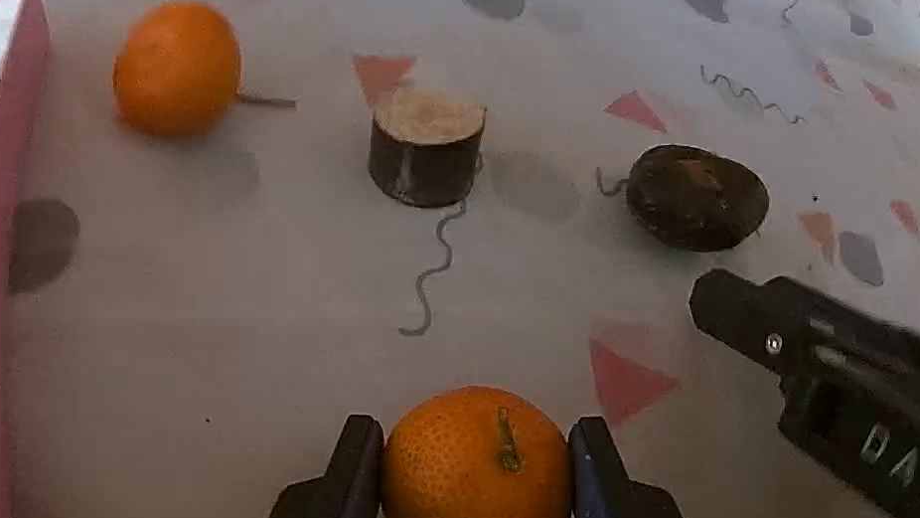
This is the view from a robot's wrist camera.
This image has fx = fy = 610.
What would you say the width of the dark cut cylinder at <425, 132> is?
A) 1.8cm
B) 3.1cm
B
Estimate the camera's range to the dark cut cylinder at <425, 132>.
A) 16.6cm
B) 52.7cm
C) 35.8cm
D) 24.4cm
A
